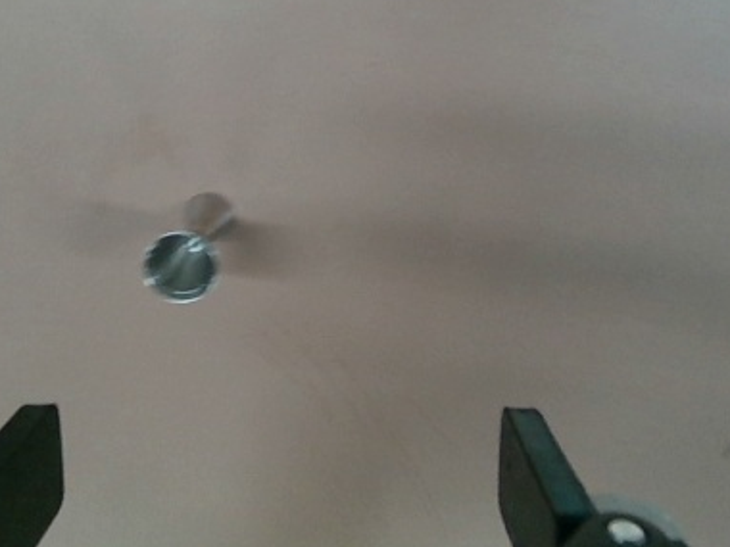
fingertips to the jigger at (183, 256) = 34 centimeters
